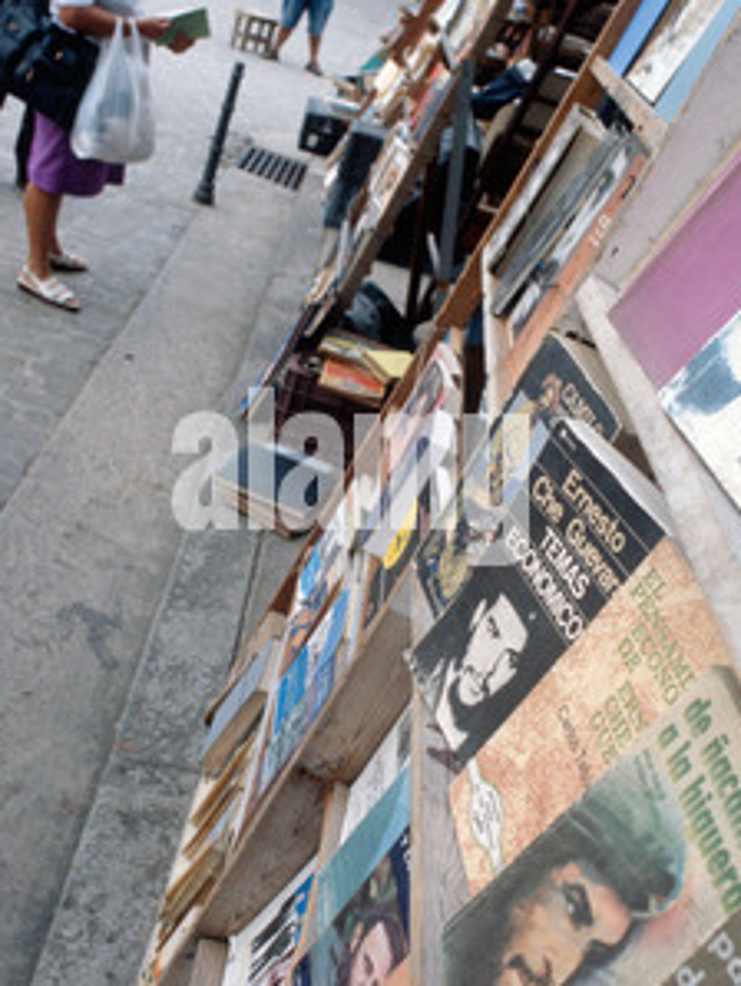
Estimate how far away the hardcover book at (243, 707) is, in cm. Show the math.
Edge pixels: (277, 646), (202, 773)
Physical span ≈ 38.6 cm
Apparent span = √((277 - 202)² + (773 - 646)²) = 147 px
Focal length ≈ 1090 px
Depth = focal length × physical span / apparent span = 1090 × 38.6 / 147 = 286.2 cm
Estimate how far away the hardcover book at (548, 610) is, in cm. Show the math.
Edge pixels: (639, 471), (429, 714)
Physical span ≈ 33.2 cm
Apparent span = √((639 - 429)² + (714 - 471)²) = 321 px
Depth = focal length × physical span / apparent span = 1090 × 33.2 / 321 = 112.7 cm
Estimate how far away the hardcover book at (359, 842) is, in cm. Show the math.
Edge pixels: (406, 765), (317, 934)
Physical span ≈ 26.8 cm
Apparent span = √((406 - 317)² + (934 - 765)²) = 191 px
Depth = focal length × physical span / apparent span = 1090 × 26.8 / 191 = 152.9 cm
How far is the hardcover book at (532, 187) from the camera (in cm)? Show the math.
Edge pixels: (601, 122), (482, 258)
Physical span ≈ 39.7 cm
Apparent span = √((601 - 482)² + (258 - 122)²) = 181 px
Depth = focal length × physical span / apparent span = 1090 × 39.7 / 181 = 239.1 cm
